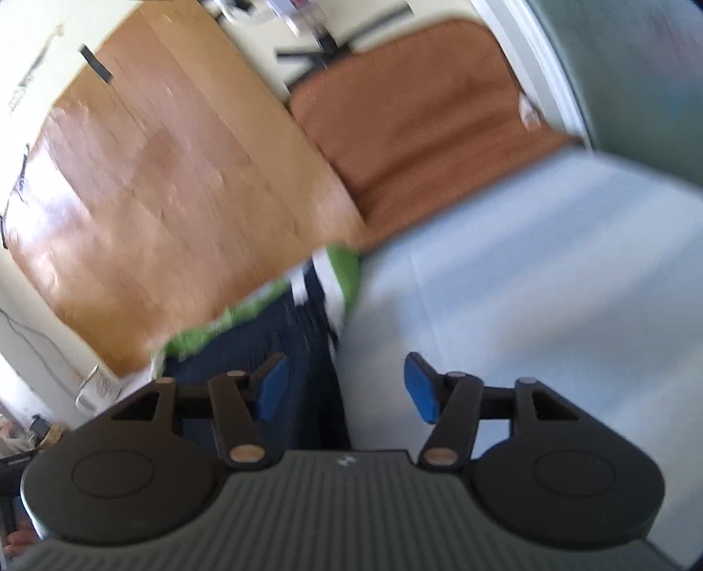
Of the two, the spot at (609, 340) and the spot at (446, 196), which is closest to the camera?
A: the spot at (609, 340) B: the spot at (446, 196)
A: the spot at (609, 340)
I'm trying to tell which is farther from the camera, the spot at (592, 197) or the spot at (256, 71).
A: the spot at (256, 71) B: the spot at (592, 197)
A: the spot at (256, 71)
20 cm — is the spot at (247, 118) closer than that to the camera?
A: No B: Yes
A: No
